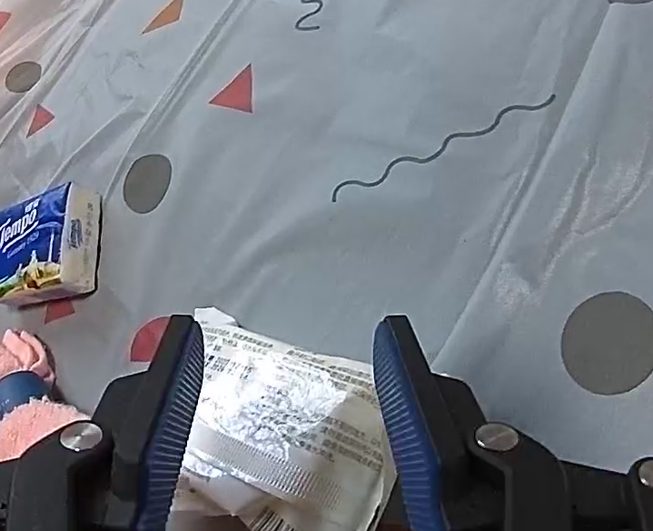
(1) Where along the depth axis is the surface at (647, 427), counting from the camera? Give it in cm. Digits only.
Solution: 13.9
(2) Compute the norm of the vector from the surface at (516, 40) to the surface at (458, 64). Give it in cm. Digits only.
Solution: 2.5
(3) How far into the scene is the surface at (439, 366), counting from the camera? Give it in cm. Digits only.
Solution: 17.6
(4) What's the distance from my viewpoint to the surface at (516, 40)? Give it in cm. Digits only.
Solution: 19.1
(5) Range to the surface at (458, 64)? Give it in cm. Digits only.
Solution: 20.1
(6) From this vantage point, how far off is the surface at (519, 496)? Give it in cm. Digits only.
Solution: 6.9
